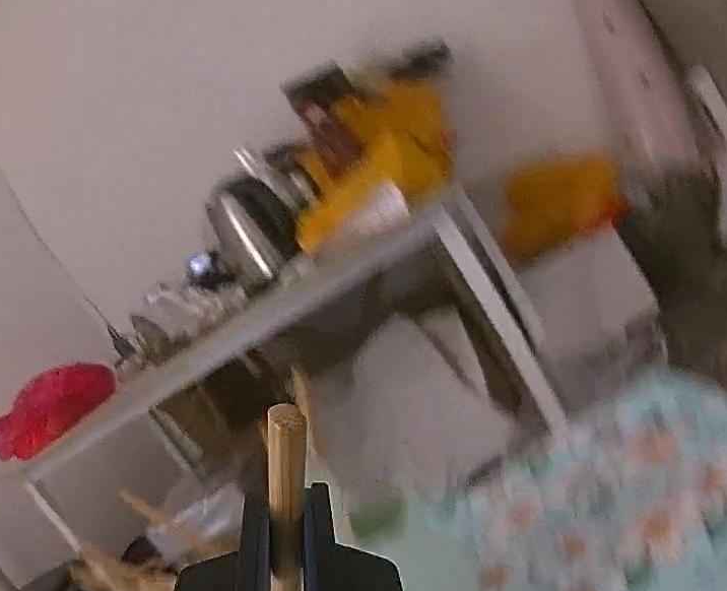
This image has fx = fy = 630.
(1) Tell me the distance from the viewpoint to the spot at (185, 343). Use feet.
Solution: The spot at (185, 343) sits about 3.5 ft away.
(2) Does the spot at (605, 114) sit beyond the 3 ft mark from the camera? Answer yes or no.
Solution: Yes.
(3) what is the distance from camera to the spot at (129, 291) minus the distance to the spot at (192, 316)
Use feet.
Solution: Approximately 4.3 ft.
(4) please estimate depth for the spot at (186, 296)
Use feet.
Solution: Looks like 3.9 ft.
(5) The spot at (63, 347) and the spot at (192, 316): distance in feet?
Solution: roughly 4.7 ft
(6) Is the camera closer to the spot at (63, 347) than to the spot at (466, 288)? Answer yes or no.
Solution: No.
